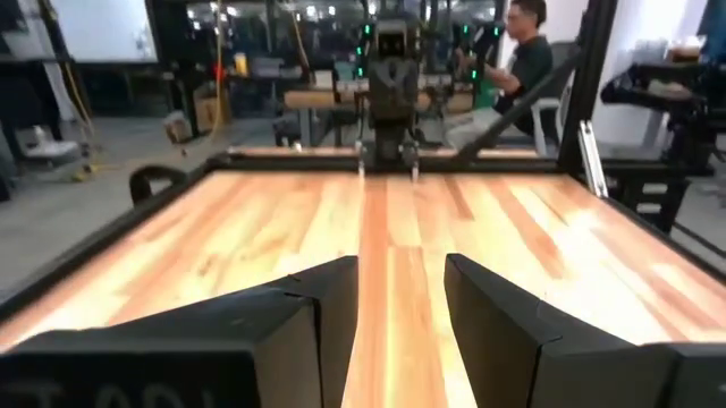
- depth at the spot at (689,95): 71.8 centimetres
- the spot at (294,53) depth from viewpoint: 376.8 centimetres
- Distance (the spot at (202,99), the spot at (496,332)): 494.9 centimetres
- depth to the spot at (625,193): 76.4 centimetres
